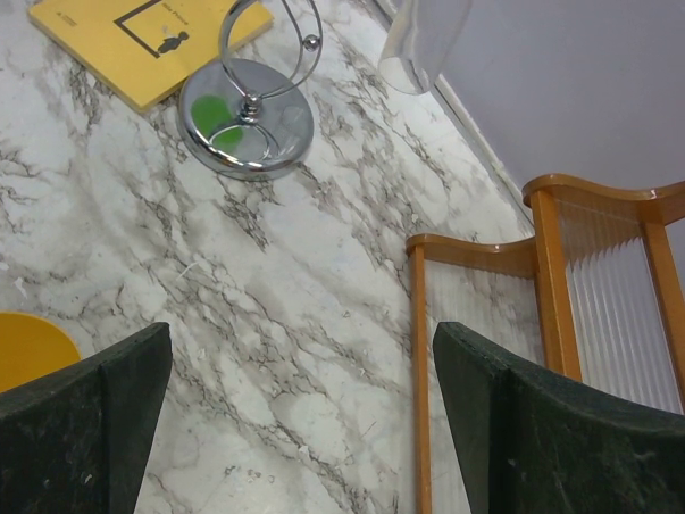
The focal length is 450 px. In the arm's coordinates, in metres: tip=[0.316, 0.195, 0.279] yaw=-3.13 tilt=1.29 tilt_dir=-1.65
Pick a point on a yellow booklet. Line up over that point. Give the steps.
Yellow booklet: at (141, 46)
Going straight down, the gripper lands at: (212, 410)
Error right in the picture ≈ -0.107 m
Error up in the picture ≈ 0.361 m
Picture right, in the arm's axes = (cos(yaw), sin(yaw)) = (cos(-3.13), sin(-3.13)) = (-1.000, -0.012)
Picture up, in the arm's axes = (-sin(yaw), cos(yaw)) = (0.012, -1.000)
Move = error right × picture right + error up × picture up = -0.107 × (-1.000, -0.012) + 0.361 × (0.012, -1.000) = (0.111, -0.360) m
New position = tip + move = (0.316, 0.195) + (0.111, -0.360) = (0.427, -0.165) m
Length of the move = √(0.111² + (-0.360)²) = 0.377 m
Lined up before the move (within 0.02 m)? 0.377 ≥ 0.02, so no
